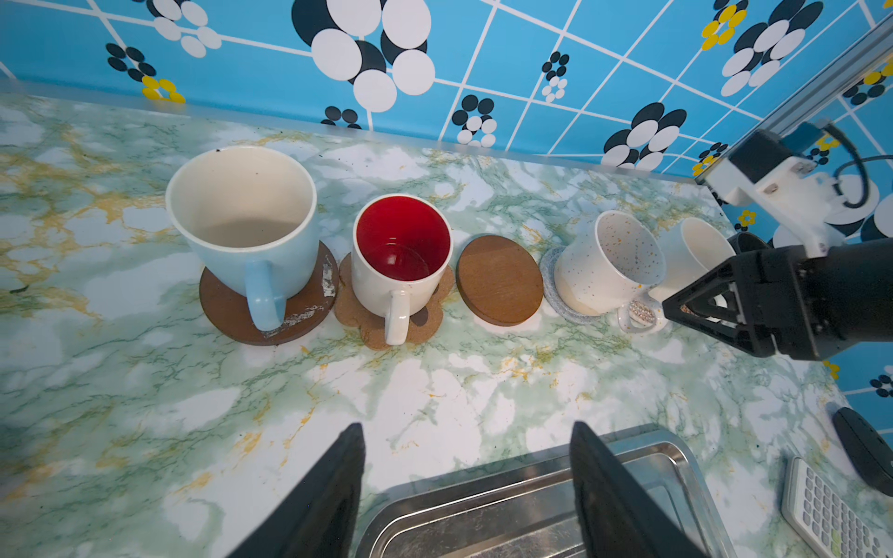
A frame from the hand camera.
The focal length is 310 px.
| left/right shift for the dark brown coaster seen at column 497, row 272 (centimeters; use signs: + is right) | 4.5 |
| fingertips to the light blue cup seen at column 240, row 198 (centimeters) | 25.1 |
| fingertips nearer the tan paw coaster seen at column 351, row 315 or the grey woven coaster seen at column 578, row 318 | tan paw coaster |
| the dark brown coaster seen at column 497, row 272 offset from fingertips along pointing direction (centimeters) | 27.0 |
